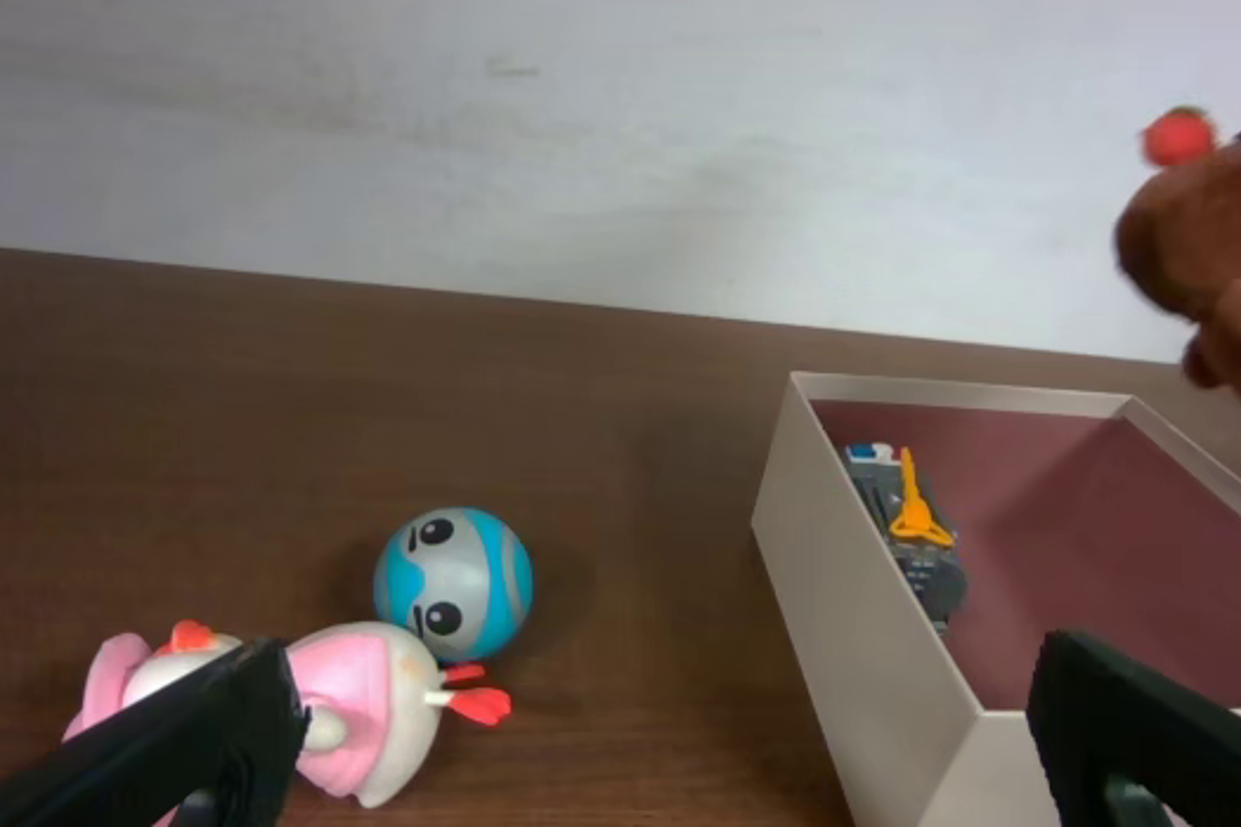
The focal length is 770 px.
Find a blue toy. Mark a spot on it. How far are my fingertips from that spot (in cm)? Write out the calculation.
Where the fingertips would meet: pixel (666, 674), depth ≈ 9.5 cm
Blue toy: pixel (452, 582), depth ≈ 27.0 cm
Ahead = object depth - fingertip depth = 27.0 - 9.5 = 17.5 cm
Right of the fingertips ≈ -7.7 cm
Down from the fingertips ≈ 2.9 cm
Straight-line distance = sqrt(ahead^2 + right^2 + down^2) = sqrt(17.5^2 + (-7.7)^2 + 2.9^2) = 19.3 cm
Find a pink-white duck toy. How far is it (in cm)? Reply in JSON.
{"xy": [369, 676], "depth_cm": 23.3}
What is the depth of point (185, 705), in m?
0.074
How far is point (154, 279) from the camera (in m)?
0.547
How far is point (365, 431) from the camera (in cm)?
42.7
